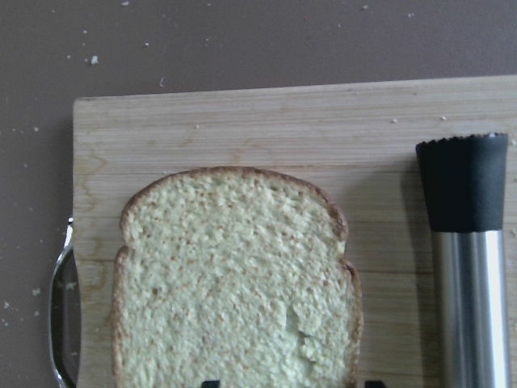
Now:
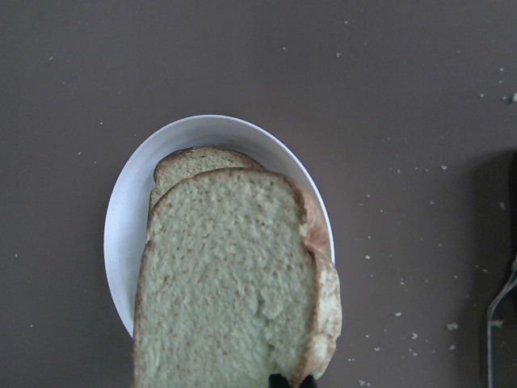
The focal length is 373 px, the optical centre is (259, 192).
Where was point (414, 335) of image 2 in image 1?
[6, 305]
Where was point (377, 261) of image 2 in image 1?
out of view
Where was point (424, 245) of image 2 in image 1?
[17, 209]
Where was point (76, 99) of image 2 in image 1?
out of view
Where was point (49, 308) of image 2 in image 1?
out of view
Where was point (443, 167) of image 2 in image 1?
[34, 129]
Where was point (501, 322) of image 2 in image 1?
[73, 284]
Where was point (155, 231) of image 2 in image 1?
moved
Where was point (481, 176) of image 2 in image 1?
[62, 138]
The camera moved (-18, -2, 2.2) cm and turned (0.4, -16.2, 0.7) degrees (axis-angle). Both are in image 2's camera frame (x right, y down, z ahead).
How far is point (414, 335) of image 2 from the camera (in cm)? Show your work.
Same point in image 1: (6, 305)
Lens distortion: small
With the camera's turn undone = (6, 305) rotated by (-0.4, 16.2, -0.7) degrees = (139, 295)
Disparity in x = 139 − 414 = -275 px
Pixels from centre = 139 − 259 = -120 px
Depth = (focal length × move right − pixels from centre × move ahead) ÷ disparity = (373 × (-18) − (-120) × 2.2) ÷ (-275) = (-6714 − (-264)) ÷ (-275) = -6450 ÷ (-275) = 23.5 cm
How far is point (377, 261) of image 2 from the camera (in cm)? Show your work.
Same point in image 1: out of view, so can't triangulate
Estimated depth ≈ 24.6 cm
